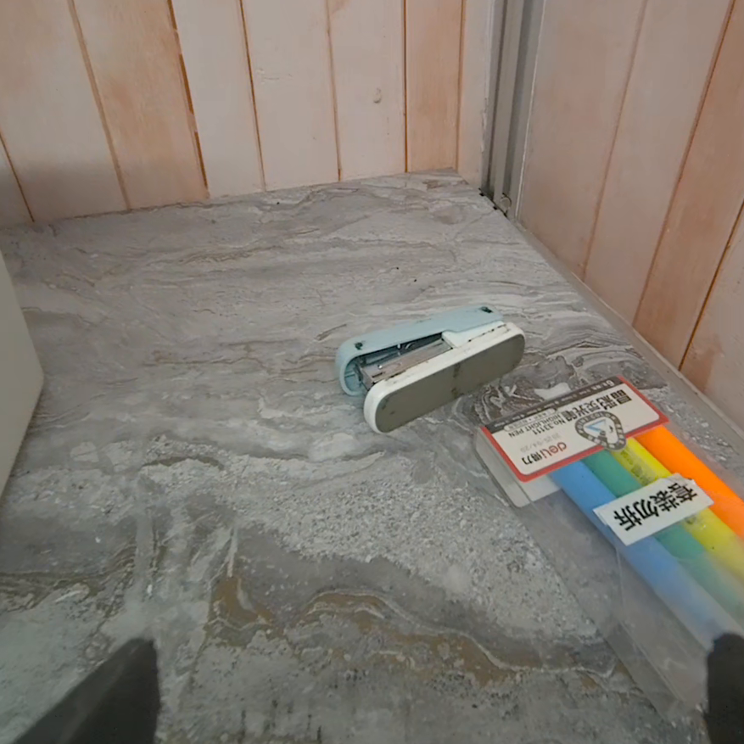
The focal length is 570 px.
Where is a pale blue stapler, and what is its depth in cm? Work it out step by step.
Pixel: (416, 366)
Edges: (414, 322), (451, 399)
Size in pixels = √((451 - 414)² + (399 - 322)²) = 85 px
Actual size ≈ 4.6 cm
Distance from the camera = focal length × actual size / size in pixels = 570 × 4.6 / 85 = 30.8 cm
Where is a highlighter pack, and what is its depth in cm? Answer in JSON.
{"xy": [676, 567], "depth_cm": 23.1}
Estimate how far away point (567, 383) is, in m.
0.336
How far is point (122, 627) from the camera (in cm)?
22.0
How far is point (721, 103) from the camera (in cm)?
35.5
